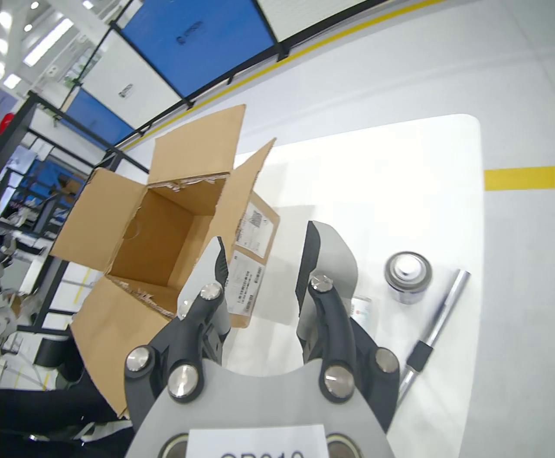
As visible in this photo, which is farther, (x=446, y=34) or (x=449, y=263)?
(x=446, y=34)

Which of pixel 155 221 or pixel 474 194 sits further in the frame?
pixel 155 221

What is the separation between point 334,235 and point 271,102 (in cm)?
208.6

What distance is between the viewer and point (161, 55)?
2.230 meters

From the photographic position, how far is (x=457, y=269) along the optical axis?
262mm

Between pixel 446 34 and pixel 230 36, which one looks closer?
pixel 446 34

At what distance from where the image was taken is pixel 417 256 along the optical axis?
0.216 m

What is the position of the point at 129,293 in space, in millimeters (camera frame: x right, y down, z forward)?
(-244, 112, 346)

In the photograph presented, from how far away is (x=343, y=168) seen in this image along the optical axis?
414 mm

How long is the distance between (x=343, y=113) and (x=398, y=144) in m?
1.150

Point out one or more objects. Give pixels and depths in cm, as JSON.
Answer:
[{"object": "small metal can", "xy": [407, 277], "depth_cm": 21.0}, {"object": "small white carton", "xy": [360, 309], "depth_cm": 27.2}]

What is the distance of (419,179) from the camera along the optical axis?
0.330 meters

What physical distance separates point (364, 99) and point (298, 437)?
1621 millimetres

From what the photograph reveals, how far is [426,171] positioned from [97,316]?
60.9 centimetres

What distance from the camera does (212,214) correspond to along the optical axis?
0.576m

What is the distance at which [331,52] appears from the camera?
168.8cm

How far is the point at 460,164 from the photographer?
308 millimetres

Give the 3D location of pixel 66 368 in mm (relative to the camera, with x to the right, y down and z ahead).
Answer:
(-1047, 707, 961)
